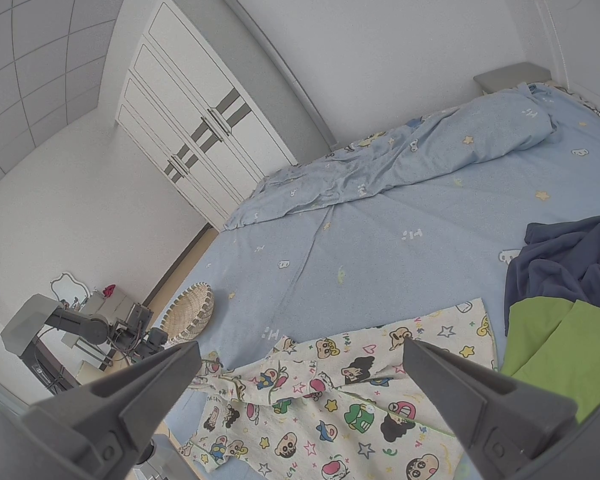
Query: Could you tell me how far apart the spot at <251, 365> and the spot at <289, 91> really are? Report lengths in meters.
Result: 1.76 meters
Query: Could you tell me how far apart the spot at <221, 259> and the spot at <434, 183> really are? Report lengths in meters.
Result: 0.99 meters
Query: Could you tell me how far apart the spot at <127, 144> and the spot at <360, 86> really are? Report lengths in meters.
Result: 3.35 meters
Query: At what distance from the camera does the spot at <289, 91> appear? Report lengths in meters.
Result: 1.49 meters
